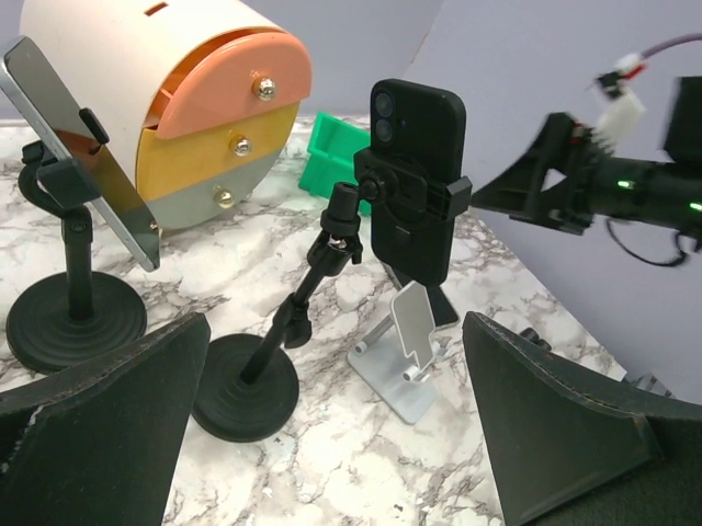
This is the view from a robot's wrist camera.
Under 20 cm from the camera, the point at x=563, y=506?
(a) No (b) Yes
b
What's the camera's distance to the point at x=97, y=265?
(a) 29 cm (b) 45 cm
b
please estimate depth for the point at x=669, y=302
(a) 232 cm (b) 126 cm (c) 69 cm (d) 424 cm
c
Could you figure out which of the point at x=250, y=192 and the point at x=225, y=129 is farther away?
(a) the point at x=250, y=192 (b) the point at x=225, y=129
a
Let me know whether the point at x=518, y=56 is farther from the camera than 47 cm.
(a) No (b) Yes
b
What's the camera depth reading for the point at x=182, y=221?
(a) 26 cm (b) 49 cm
b
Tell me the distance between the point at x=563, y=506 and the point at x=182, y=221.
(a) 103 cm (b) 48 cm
b
